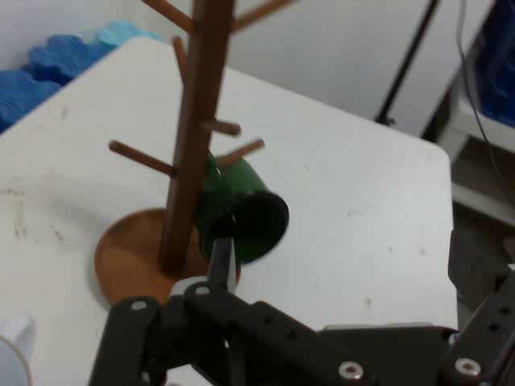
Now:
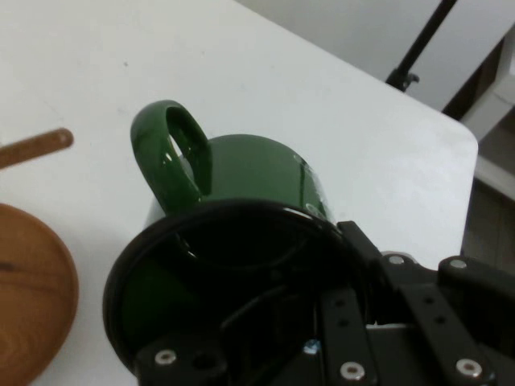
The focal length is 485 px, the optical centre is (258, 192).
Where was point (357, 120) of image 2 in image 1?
[363, 147]
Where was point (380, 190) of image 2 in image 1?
[388, 188]
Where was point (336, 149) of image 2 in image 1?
[354, 166]
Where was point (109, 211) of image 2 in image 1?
hidden
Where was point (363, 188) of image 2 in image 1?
[377, 188]
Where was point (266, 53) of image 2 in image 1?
[293, 110]
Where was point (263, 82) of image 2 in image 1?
[296, 128]
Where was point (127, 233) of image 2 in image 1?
hidden
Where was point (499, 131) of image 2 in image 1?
[460, 161]
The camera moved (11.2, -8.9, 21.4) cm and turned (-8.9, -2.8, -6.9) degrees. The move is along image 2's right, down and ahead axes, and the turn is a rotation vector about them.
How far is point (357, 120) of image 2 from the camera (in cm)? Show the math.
Match in image 1: (363, 147)
Lens distortion: small
Corrected for the turn = (363, 147) rotated by (8.9, 2.8, 6.9) degrees = (401, 83)
Parallax in x = 401 − 357 = 44 px
Pixels from centre = 401 − 258 = 143 px
Depth = (focal length × move right − pixels from centre × move ahead) ÷ parallax = (485 × 11.2 − 143 × 21.4) ÷ 44 = (5432 − 3060.2) ÷ 44 = 2371.8 ÷ 44 = 53.9 cm
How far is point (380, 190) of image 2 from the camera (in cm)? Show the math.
Match in image 1: (388, 188)
Lens distortion: small
Corrected for the turn = (388, 188) rotated by (8.9, 2.8, 6.9) degrees = (419, 129)
Parallax in y = 129 − 190 = -61 px
Pixels from centre = 129 − 192 = -63 px
Depth = (focal length × move down − pixels from centre × move ahead) ÷ parallax = (485 × (-8.9) − (-63) × 21.4) ÷ (-61) = (-4316.5 − (-1348.2)) ÷ (-61) = -2968.3 ÷ (-61) = 48.7 cm
